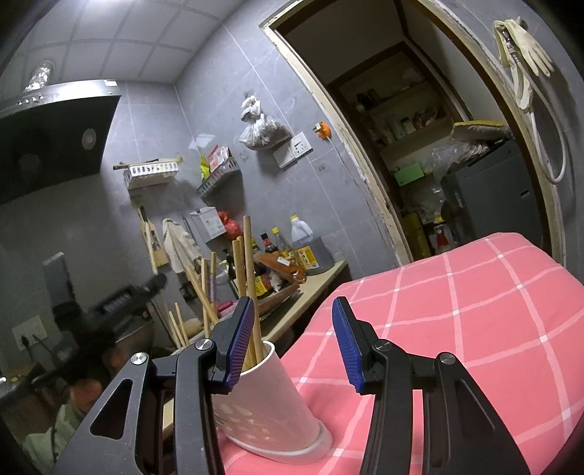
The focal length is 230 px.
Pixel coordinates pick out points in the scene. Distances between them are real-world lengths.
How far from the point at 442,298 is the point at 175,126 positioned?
4.862 feet

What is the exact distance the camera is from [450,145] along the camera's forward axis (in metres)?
0.919

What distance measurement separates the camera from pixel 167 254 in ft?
2.857

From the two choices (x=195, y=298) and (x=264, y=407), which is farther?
(x=195, y=298)

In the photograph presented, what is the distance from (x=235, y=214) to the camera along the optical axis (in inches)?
45.85

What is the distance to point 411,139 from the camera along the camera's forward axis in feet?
5.349

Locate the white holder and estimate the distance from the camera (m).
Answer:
[270, 398], 0.143 m

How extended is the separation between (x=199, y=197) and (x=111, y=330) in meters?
1.023

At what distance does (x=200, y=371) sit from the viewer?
62mm

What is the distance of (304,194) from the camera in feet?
3.010

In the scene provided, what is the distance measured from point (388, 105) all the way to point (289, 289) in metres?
1.915

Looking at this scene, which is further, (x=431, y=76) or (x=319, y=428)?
(x=431, y=76)

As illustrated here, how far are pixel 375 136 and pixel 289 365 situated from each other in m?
2.035

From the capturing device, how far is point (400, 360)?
6.4 centimetres

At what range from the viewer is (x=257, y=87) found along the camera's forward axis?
870 mm

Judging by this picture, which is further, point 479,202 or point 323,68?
point 323,68

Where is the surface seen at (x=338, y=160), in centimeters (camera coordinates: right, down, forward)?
(18.6, -31.9, 80.4)

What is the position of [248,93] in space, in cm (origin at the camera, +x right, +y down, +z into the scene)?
(-20.4, -73.4, 90.3)

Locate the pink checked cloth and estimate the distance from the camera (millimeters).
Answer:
(456, 310), 238 millimeters
